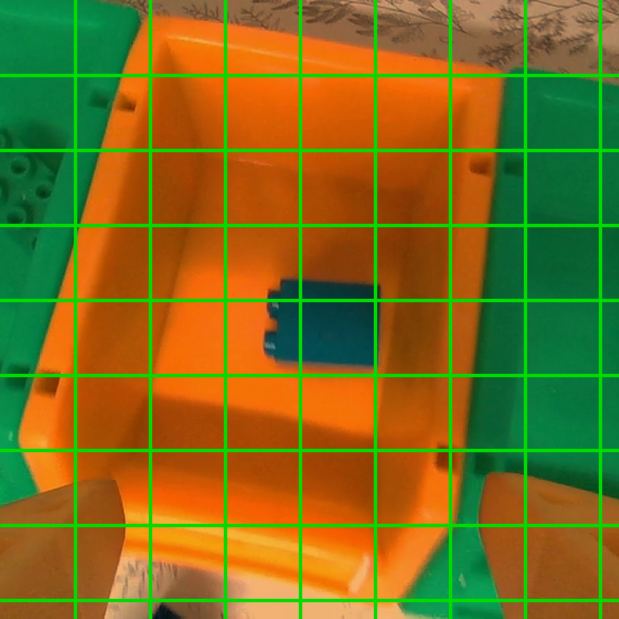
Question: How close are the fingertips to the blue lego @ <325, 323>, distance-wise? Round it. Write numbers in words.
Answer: four inches

